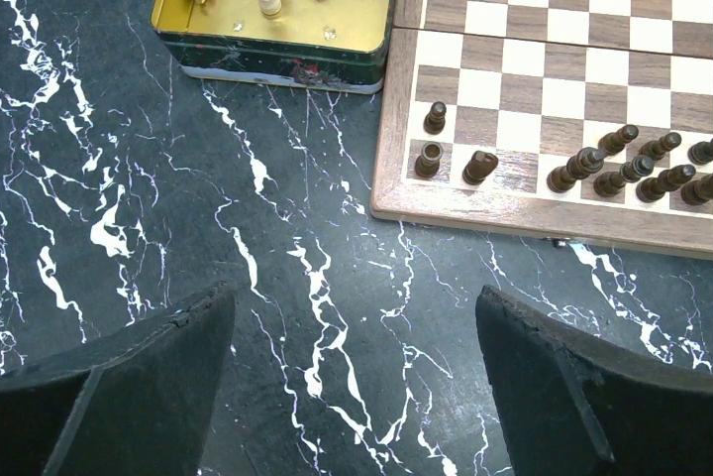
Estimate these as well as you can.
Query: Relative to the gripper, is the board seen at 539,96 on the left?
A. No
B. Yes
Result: A. No
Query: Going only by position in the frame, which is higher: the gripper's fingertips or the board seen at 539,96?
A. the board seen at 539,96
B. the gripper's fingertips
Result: A. the board seen at 539,96
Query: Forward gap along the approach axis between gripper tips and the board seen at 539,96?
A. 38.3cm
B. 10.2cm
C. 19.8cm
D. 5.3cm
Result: C. 19.8cm
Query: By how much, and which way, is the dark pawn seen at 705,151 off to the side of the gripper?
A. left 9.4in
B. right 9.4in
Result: B. right 9.4in
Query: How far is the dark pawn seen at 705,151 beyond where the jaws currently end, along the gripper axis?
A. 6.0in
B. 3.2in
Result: A. 6.0in
